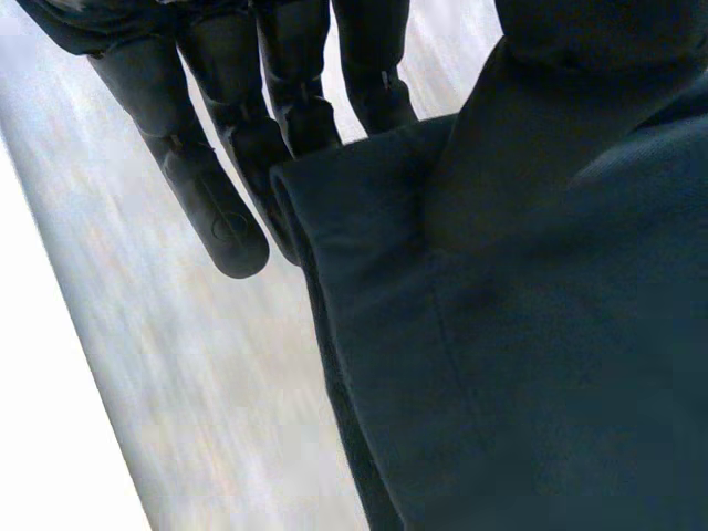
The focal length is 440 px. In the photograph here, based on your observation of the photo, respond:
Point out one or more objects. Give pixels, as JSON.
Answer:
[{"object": "shorts", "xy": [520, 366]}]

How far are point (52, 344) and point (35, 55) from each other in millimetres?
430

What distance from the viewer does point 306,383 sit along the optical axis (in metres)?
0.57

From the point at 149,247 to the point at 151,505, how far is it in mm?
341

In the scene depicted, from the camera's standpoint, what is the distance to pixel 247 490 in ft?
1.85

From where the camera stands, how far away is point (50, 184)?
0.61 metres

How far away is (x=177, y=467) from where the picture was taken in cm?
56.7

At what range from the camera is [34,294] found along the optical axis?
0.57 metres

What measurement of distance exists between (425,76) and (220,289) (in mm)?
409

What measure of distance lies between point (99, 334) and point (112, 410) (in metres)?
0.10

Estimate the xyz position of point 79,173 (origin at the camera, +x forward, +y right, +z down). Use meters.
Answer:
(0.612, -0.392, -0.137)

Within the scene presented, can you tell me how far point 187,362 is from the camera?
578mm

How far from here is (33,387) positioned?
502 millimetres

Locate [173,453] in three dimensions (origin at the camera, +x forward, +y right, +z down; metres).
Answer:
(0.568, -0.240, 0.243)

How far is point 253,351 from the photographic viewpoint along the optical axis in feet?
1.90
